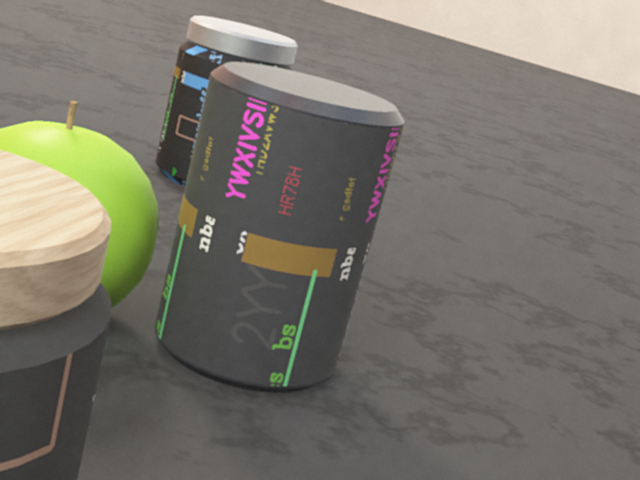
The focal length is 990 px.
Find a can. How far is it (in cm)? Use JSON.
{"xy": [275, 226], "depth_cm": 34.3}
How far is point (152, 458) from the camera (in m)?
0.30
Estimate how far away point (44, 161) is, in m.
0.34
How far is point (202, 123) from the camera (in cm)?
35.8
